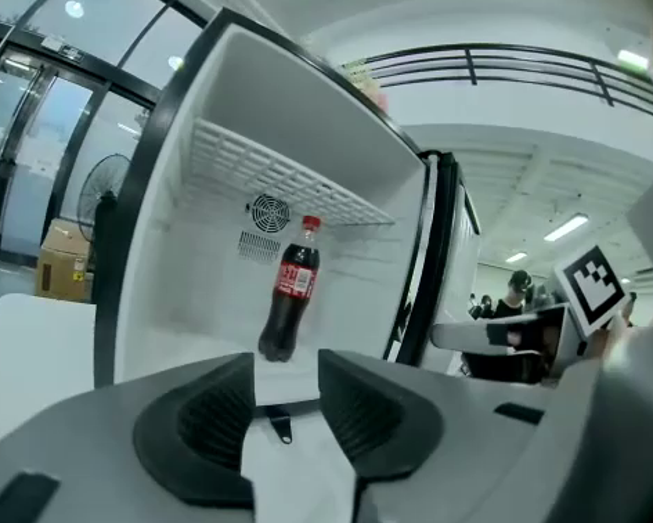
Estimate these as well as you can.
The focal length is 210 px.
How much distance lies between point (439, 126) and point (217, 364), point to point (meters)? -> 2.306 metres
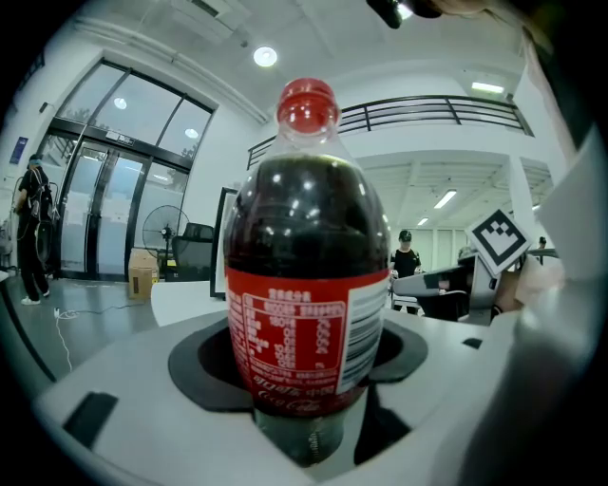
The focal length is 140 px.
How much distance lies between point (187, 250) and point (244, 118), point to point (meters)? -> 4.288 metres
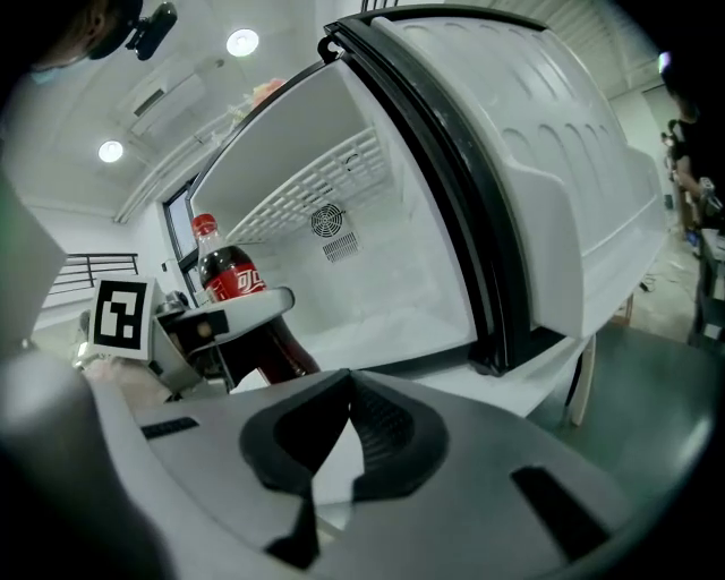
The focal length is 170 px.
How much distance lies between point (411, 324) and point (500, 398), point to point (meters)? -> 0.173 metres
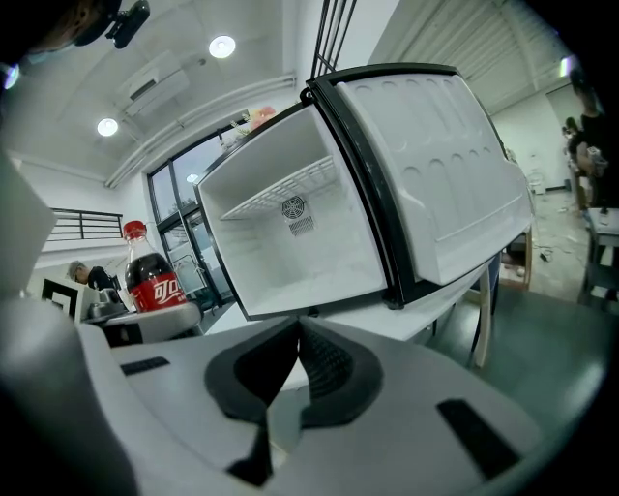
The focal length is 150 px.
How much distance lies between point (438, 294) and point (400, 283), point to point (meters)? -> 0.119 metres
